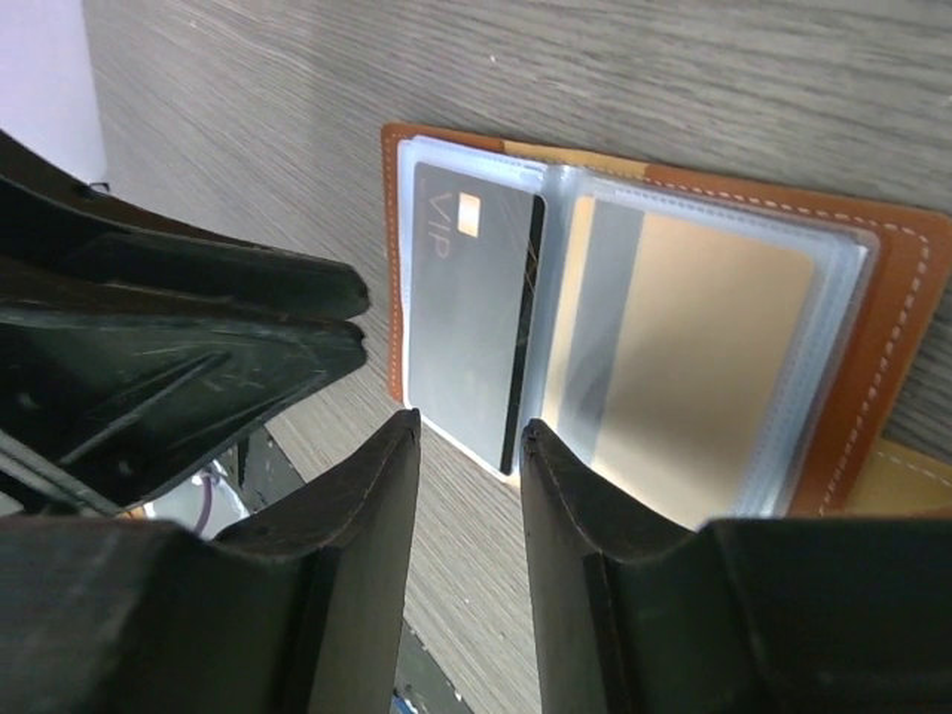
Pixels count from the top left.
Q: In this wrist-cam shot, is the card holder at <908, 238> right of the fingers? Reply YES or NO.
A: YES
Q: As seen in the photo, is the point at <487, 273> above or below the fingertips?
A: Above
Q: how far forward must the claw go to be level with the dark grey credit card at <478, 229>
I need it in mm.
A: About 48 millimetres
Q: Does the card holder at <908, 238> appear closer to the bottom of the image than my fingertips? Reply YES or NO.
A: NO
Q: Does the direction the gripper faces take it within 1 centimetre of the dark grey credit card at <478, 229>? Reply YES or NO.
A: NO
